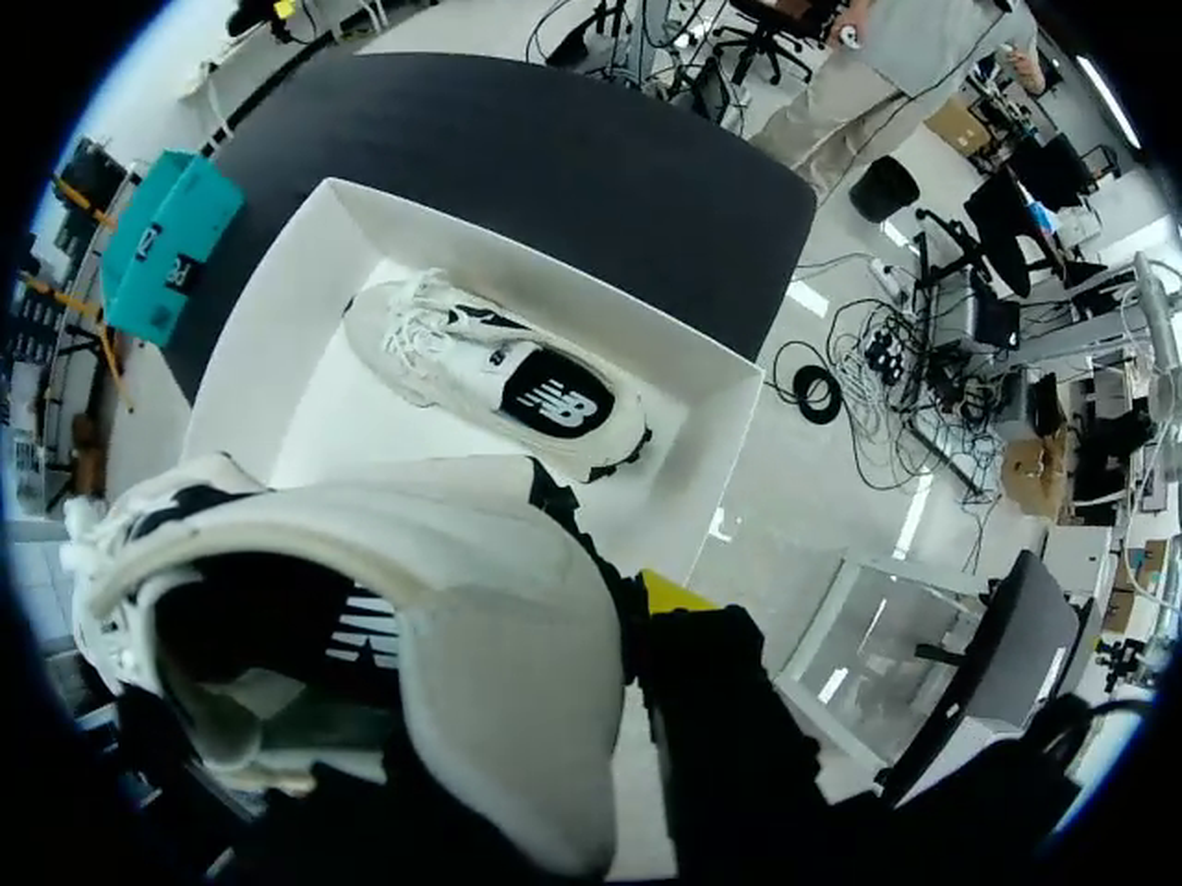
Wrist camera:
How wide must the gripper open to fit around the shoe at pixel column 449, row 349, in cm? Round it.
8 cm.

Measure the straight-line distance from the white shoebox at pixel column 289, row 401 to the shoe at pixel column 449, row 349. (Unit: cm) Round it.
22 cm.

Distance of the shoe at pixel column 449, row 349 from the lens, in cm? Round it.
26 cm.

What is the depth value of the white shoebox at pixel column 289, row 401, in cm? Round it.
31 cm.

